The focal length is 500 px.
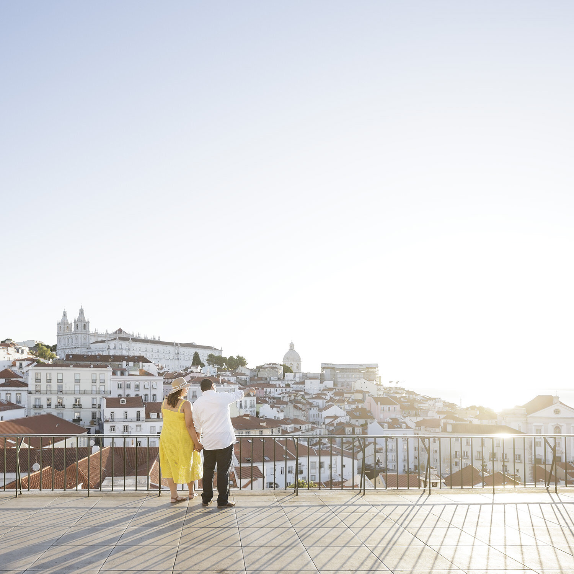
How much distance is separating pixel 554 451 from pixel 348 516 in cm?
387

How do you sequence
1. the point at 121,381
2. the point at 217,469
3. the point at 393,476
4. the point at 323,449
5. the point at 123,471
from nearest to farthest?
the point at 217,469 → the point at 123,471 → the point at 393,476 → the point at 323,449 → the point at 121,381

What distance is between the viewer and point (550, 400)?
57.6 metres

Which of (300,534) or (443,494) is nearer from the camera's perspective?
(300,534)

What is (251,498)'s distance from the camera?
748 centimetres

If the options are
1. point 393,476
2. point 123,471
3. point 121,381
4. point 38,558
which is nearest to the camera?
point 38,558

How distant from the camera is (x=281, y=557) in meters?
5.14

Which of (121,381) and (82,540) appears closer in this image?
(82,540)

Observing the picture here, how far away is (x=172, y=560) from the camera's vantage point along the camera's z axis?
499 cm

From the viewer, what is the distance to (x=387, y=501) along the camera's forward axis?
7.53 metres

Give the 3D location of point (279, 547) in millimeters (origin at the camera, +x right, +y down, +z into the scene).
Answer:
(-77, 2814, 5445)

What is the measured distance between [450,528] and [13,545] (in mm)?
5031

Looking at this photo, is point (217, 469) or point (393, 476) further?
point (393, 476)

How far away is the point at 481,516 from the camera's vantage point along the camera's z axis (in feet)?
22.1

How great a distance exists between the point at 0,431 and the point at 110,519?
1484 inches

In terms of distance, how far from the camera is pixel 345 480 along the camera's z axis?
3888 cm

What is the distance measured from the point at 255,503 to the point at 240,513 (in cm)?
56

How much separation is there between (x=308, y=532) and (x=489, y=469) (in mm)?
41850

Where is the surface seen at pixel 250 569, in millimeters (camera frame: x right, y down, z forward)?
(-345, 2698, 4805)

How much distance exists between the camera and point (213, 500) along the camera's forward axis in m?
7.42

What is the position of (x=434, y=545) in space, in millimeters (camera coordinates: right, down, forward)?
(1643, 2867, 5590)

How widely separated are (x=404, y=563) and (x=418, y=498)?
2.89 m

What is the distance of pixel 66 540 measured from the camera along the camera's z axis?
5.57 meters
